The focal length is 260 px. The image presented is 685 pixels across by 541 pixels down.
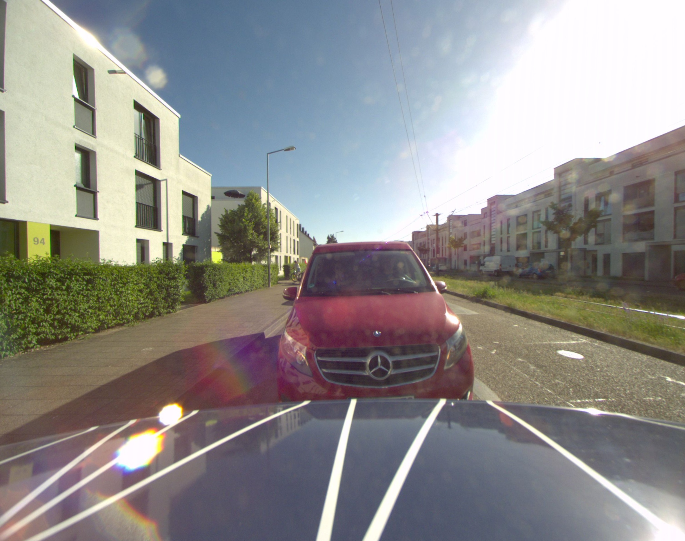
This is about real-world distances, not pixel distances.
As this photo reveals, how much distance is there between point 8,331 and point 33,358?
73 cm

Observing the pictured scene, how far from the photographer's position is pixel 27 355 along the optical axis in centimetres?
462

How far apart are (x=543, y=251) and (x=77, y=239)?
124 feet

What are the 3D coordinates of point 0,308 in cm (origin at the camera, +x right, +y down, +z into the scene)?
(-498, 55, 411)

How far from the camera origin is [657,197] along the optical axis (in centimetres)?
2050

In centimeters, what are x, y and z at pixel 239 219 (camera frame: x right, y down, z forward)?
(-652, -329, 1727)

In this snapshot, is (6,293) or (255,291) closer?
(6,293)

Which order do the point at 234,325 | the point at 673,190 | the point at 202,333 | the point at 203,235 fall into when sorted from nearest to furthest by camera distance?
the point at 202,333 < the point at 234,325 < the point at 203,235 < the point at 673,190

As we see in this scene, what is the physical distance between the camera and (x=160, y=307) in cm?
737

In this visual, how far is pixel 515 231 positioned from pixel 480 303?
37.7m

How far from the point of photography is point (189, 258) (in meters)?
15.2

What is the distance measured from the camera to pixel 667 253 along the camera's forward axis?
18477mm

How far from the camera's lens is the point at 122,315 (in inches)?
248

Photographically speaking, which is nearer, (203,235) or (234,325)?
(234,325)

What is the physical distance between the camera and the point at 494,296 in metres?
9.24

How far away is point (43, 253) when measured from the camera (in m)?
7.97

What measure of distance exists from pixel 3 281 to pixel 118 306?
2.11 metres

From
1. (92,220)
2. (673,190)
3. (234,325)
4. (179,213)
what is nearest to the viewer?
(234,325)

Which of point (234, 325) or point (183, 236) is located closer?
point (234, 325)

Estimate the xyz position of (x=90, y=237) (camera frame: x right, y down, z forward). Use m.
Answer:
(-8.74, -1.15, 9.61)

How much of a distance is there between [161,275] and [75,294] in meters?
2.19

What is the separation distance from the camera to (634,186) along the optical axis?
22768 mm

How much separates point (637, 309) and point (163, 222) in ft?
63.2
